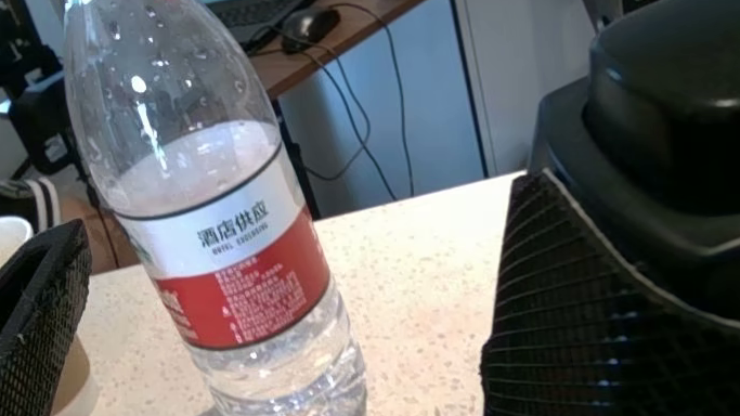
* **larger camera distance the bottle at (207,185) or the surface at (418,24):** The surface at (418,24).
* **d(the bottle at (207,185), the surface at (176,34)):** 0.046 m.
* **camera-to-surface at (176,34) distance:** 0.209 m.
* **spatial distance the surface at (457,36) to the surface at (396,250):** 1.237 m.
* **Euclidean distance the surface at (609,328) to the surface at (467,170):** 1.695 m.
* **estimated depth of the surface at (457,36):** 1.555 m.
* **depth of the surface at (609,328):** 0.059 m.
